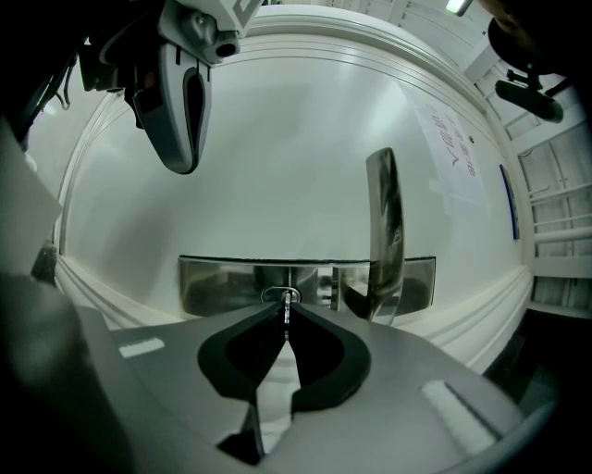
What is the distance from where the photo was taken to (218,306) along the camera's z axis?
5.11 inches

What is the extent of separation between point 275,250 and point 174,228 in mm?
136

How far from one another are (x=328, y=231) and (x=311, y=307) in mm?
82

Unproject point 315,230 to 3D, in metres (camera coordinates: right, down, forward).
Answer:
(0.023, -0.003, 0.149)

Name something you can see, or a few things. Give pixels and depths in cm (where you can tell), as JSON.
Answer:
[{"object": "key", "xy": [288, 319]}, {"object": "long metal plate", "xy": [222, 282], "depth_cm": 13.2}, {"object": "lever handle", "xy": [385, 230]}, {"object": "keyhole", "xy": [276, 296], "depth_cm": 12.9}]

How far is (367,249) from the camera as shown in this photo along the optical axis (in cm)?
14.7

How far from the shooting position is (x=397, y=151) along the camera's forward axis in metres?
0.16

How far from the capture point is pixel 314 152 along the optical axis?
0.16 meters

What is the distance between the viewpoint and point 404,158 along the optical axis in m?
0.15

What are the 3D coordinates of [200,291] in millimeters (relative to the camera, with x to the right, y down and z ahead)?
(-106, 64, 132)

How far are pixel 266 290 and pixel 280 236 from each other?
5.7 centimetres

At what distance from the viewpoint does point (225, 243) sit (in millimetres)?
146

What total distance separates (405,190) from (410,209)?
27mm

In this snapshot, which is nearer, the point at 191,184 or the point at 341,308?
the point at 341,308

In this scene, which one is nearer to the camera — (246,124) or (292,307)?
(292,307)

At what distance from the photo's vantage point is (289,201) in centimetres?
15.2

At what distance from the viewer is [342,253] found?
5.79 inches
